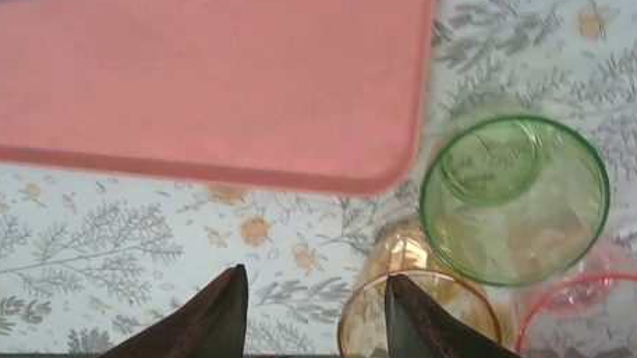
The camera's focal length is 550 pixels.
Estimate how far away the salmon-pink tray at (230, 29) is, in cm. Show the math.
Physical size ≈ 25.6 cm
Edges: (14, 1), (429, 40)
Size in pixels = √((429 - 14)² + (40 - 1)²) = 417 px
Distance = focal length × physical size / size in pixels = 550 × 25.6 / 417 = 33.8 cm
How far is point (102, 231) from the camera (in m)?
0.394
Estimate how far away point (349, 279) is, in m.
0.377
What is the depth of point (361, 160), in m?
0.342
